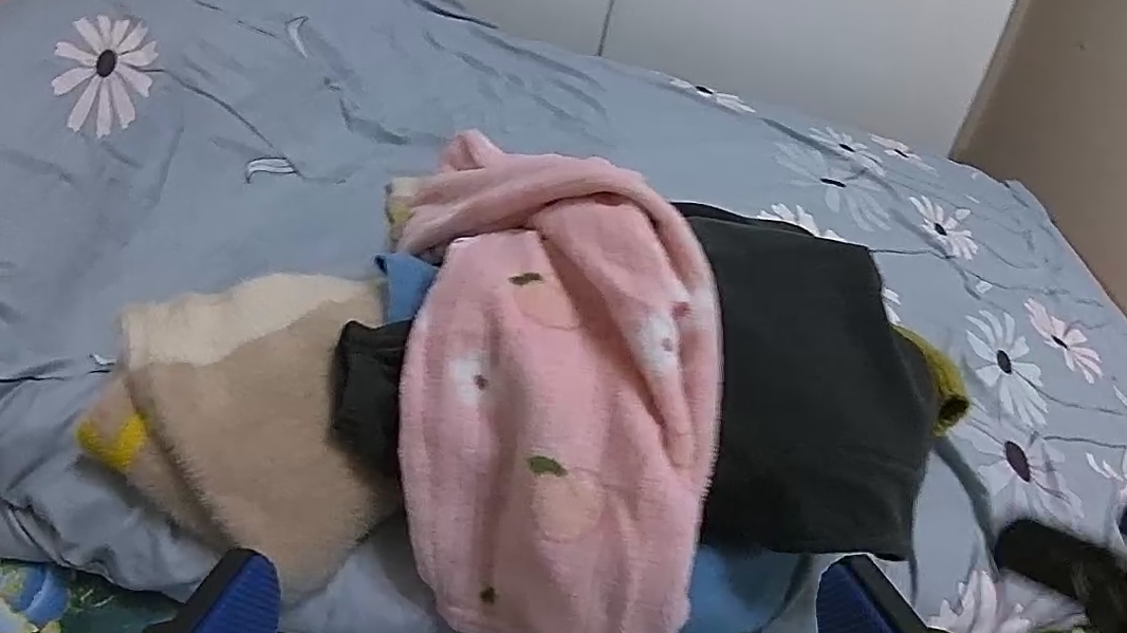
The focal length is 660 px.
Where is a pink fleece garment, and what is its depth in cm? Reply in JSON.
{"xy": [562, 347], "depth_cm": 33.7}
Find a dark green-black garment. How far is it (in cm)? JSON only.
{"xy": [833, 404], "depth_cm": 36.2}
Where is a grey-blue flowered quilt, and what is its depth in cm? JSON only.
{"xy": [199, 108], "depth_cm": 57.4}
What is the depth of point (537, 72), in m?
0.950
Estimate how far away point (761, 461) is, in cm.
34.7
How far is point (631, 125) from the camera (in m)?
0.914
